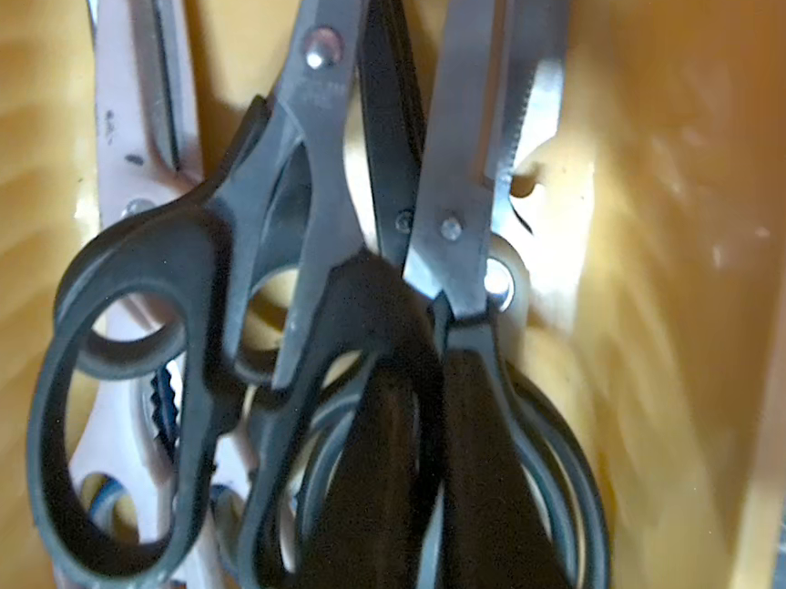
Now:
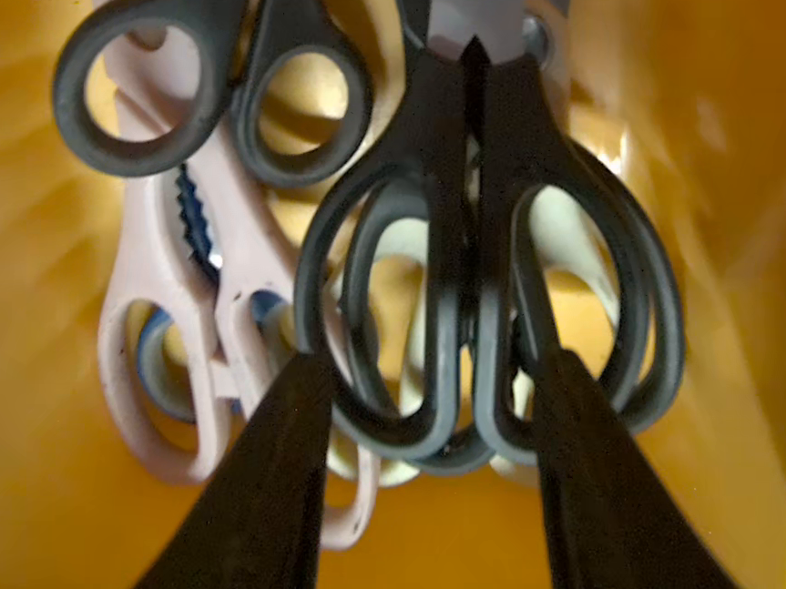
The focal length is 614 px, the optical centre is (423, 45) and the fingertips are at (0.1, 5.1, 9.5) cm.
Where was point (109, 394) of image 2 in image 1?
[56, 571]
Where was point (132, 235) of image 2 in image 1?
[103, 413]
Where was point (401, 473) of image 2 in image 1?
out of view
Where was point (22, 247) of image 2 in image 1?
out of view
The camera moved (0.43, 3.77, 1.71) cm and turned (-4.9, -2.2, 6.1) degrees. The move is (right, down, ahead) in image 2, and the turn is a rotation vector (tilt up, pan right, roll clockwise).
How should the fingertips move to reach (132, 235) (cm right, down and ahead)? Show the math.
In image 1: (103, 413)
Lens distortion: small, but non-square pixels can throw off triangulation
Depth ≈ 14.5 cm
Right of the camera ≈ -6.9 cm
Down from the camera ≈ 4.2 cm
Offset = (right, down, depth) − fingertips = (-6.9, 4.2, 14.5) − (0.1, 5.1, 9.5) = (-7.0, -0.9, 5.0) cm
Between the fingers? no
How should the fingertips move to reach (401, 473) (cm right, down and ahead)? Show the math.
In image 1: out of view, so can't triangulate
Depth ≈ 15.5 cm
Right of the camera ≈ -0.6 cm
Down from the camera ≈ 10.1 cm
Offset = (right, down, depth) − fingertips = (-0.6, 10.1, 15.5) − (0.1, 5.1, 9.5) = (-0.7, 5.0, 6.0) cm
Between the fingers? no
